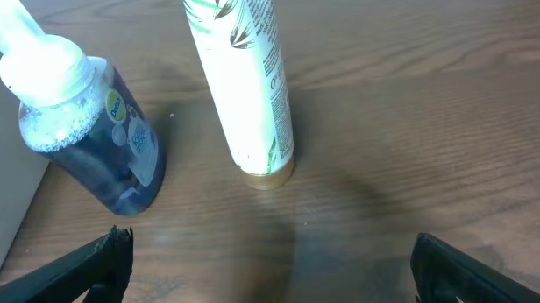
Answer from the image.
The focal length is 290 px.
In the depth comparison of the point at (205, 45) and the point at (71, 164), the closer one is the point at (205, 45).
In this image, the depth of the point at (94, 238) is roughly 223 mm.
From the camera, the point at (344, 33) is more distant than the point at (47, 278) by 296 mm.
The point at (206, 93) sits 314 mm from the camera.
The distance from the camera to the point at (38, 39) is 153 mm.
